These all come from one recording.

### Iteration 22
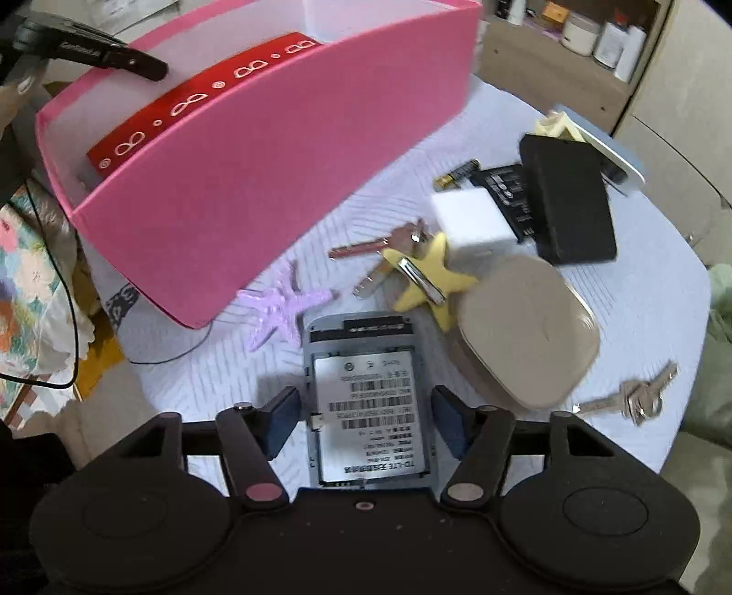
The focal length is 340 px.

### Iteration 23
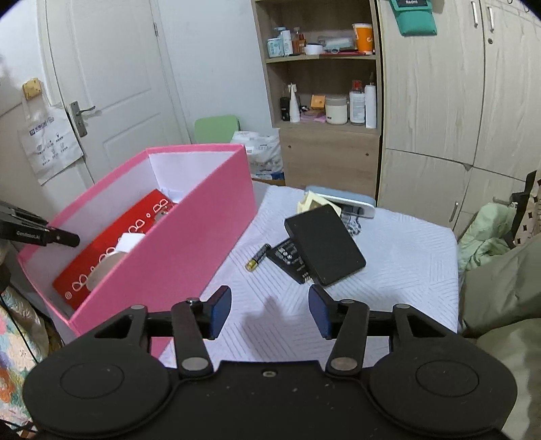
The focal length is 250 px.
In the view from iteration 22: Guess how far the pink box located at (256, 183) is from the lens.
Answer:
143 millimetres
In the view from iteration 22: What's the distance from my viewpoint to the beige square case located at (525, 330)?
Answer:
148 millimetres
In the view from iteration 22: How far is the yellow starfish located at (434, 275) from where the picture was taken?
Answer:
176 millimetres
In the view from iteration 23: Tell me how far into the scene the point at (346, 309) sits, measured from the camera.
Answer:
94 millimetres
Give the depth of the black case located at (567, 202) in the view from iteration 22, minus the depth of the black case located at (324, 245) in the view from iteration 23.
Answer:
-87 millimetres
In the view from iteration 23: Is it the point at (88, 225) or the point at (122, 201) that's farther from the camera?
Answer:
The point at (122, 201)
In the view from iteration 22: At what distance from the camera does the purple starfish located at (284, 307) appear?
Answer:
177 millimetres
